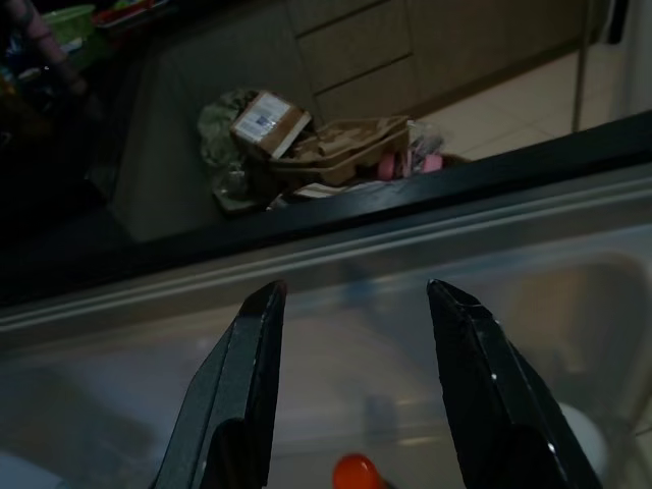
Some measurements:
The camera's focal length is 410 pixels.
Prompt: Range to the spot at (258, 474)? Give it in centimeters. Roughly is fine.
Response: 8 cm

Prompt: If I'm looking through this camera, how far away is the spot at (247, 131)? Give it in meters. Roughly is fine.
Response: 1.05 m

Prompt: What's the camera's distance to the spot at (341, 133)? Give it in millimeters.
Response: 1031 mm

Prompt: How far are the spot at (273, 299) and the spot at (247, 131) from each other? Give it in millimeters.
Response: 1023 mm

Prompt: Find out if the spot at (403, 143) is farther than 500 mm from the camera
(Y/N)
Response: Y

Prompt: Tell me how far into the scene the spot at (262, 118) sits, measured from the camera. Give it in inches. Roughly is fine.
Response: 42 in

